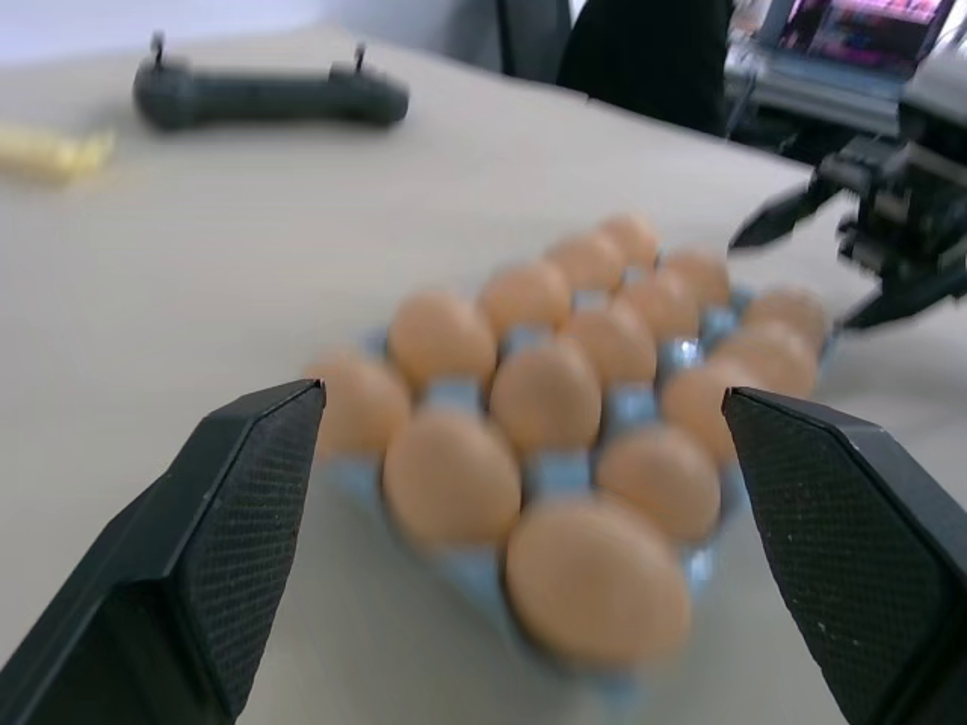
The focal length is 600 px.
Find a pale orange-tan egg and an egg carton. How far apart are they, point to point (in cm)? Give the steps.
Pale orange-tan egg: at (441, 339), depth: about 23.2 cm
Egg carton: at (555, 472), depth: about 20.5 cm
Difference across the image: about 6.2 cm
Depth difference = 23.2 - 20.5 = 2.7 cm
Straight-line distance = sqrt(difference across the image^2 + depth difference^2) = sqrt(6.2^2 + 2.7^2) = 6.8 cm
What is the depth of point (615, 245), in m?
0.318
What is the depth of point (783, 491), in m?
0.083
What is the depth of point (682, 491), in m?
0.188
